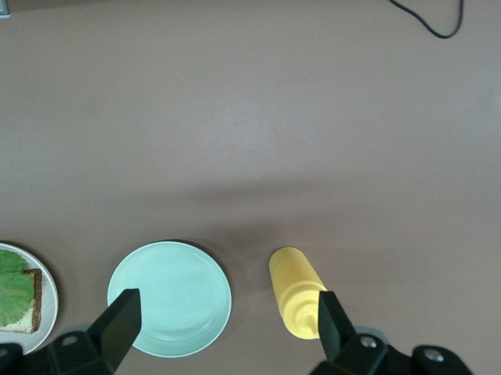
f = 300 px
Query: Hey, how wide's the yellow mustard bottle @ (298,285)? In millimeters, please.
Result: about 60 mm
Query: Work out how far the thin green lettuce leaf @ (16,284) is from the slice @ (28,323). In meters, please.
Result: about 0.070 m
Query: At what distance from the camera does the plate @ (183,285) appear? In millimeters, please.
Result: about 501 mm
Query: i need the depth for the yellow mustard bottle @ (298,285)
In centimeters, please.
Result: about 36.4 cm
